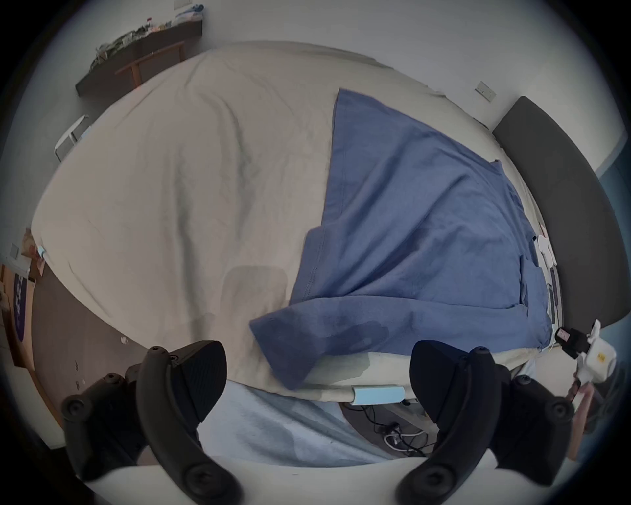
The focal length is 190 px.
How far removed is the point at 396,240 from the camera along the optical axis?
194 millimetres

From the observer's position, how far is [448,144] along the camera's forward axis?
353mm

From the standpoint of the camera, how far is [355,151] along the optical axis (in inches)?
9.38

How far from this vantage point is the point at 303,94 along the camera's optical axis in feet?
0.936

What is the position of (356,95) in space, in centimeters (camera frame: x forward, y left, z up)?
(33.2, -9.6, 37.2)

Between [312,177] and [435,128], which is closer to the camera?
[312,177]

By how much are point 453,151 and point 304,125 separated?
0.383m

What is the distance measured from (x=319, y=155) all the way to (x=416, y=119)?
366mm

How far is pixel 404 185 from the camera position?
0.229 m

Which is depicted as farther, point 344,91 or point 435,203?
point 344,91

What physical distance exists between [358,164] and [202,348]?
0.829 feet

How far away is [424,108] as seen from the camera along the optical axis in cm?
44.3

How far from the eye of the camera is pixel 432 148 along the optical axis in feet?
1.023

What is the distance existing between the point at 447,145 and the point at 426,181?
0.260 m

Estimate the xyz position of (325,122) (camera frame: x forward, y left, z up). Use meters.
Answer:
(0.254, -0.015, 0.212)

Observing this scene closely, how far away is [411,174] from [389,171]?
0.043 m

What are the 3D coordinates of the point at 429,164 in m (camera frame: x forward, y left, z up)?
(0.267, -0.201, 0.156)

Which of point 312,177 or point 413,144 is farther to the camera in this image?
point 413,144

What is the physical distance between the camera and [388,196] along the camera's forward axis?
0.711ft

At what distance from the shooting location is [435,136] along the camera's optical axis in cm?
34.9

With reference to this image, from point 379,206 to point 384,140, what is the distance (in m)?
0.156
